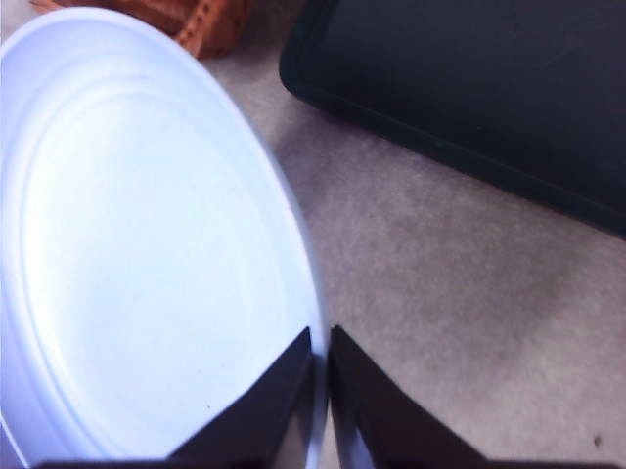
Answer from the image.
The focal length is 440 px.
Input: how far away is the spot at pixel [383, 83] from the camera in this shot
(Unit: centimeters) A rough figure will do. Spell it out.
Output: twenty-eight centimetres
Input: camera-to-spot at pixel [110, 301] minus camera-to-spot at pixel [114, 26]? (Unit: centimeters) A rough figure will do. Spell it out.
Output: five centimetres
Input: Which is closer: the spot at pixel [403, 107], the spot at pixel [158, 407]?
Output: the spot at pixel [158, 407]
Input: Not the pixel distance, the real one: how far is the spot at pixel [393, 360] from the spot at pixel [454, 372]? (Unit: centimeters) A rough figure will do. Spell it out.
Output: three centimetres
Input: How much distance separates the camera from the spot at pixel [393, 360]? (Unit: centimeters) A rough figure will do. Spell it out.
Output: twenty-six centimetres
